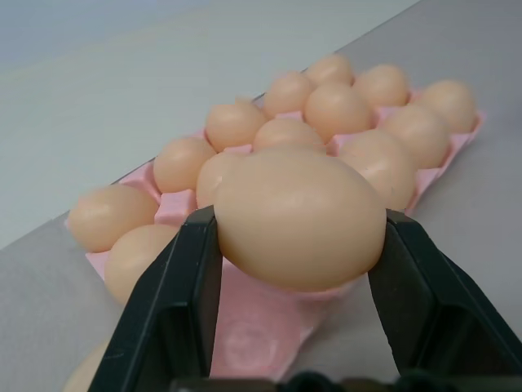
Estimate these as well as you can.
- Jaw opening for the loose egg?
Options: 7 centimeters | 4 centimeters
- 4 centimeters
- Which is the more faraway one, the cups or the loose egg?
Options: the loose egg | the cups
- the cups
